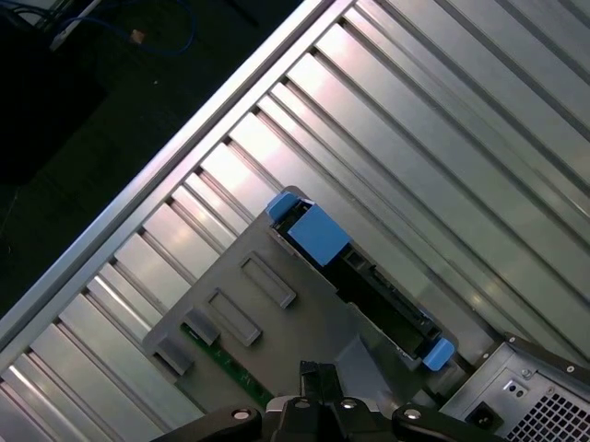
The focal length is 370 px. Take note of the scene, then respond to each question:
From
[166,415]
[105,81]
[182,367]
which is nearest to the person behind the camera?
[182,367]

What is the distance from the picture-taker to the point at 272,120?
34.4 cm

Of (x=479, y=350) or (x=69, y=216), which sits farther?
(x=69, y=216)

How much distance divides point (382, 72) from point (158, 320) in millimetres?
315

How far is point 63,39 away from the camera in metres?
1.168

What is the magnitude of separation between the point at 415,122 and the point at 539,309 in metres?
0.210

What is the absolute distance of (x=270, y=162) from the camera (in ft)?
1.124

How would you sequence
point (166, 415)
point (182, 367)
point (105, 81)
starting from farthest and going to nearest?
point (105, 81), point (166, 415), point (182, 367)

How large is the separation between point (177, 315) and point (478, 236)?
28.9 centimetres

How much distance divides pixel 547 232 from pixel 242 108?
12.13 inches

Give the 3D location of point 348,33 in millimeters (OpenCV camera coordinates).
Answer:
(50, -182, 343)

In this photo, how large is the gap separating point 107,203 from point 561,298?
1.217m

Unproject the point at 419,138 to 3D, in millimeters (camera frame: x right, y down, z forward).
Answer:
(116, -82, 340)

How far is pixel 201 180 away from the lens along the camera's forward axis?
1.129 ft

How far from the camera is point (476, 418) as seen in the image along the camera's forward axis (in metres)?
0.303

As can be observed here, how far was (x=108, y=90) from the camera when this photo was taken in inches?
46.53

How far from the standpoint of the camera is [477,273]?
0.338 meters

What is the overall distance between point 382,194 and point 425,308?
113 mm

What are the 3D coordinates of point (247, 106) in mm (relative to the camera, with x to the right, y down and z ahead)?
(-45, -113, 343)

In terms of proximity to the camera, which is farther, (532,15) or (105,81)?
(105,81)

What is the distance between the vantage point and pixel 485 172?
0.338 metres

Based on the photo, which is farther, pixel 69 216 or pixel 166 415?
pixel 69 216

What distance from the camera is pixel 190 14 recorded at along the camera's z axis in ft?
3.872
